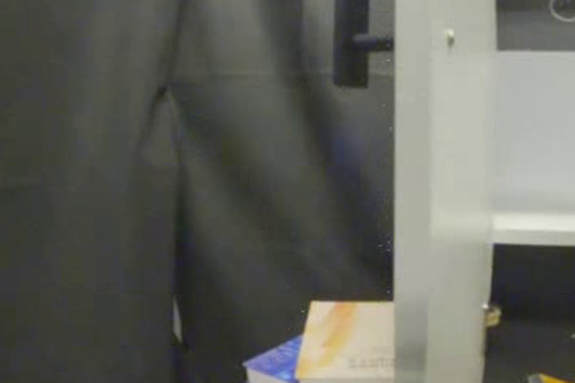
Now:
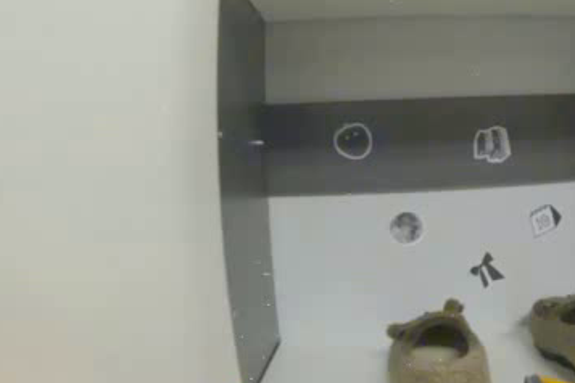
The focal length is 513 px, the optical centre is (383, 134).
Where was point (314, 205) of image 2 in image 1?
[534, 59]
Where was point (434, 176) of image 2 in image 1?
out of view
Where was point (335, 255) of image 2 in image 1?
[549, 102]
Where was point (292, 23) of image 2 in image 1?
out of view
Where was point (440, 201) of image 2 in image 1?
out of view
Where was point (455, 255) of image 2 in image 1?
out of view
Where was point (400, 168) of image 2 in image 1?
out of view
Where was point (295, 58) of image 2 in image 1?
out of view
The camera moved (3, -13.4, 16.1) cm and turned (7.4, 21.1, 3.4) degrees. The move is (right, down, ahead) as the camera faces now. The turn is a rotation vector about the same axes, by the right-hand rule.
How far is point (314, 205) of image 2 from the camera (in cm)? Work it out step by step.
In image 1: (534, 59)
Lens distortion: too large to triangulate
Depth by eye ≈ 58.3 cm
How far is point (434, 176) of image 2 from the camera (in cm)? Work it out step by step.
In image 1: out of view, so can't triangulate
Depth by eye ≈ 59.8 cm
